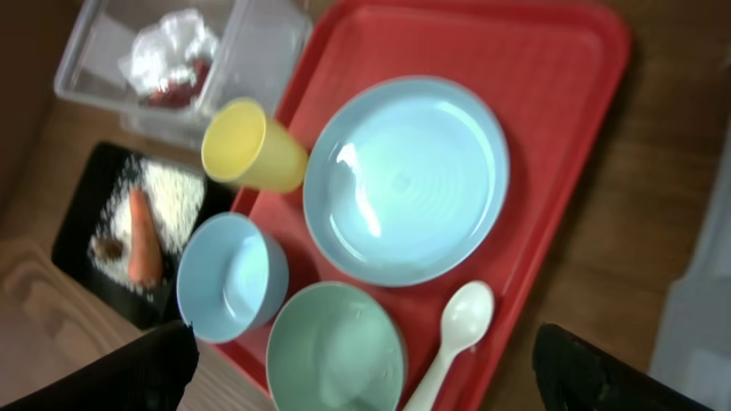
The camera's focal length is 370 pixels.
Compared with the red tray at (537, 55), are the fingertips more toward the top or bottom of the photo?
bottom
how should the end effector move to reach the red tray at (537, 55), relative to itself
14.6 centimetres right, 5.7 centimetres up, 26.2 centimetres forward
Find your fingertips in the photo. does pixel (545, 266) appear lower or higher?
higher
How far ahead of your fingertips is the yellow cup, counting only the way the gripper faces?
28.3 centimetres
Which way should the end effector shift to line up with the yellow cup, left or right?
left
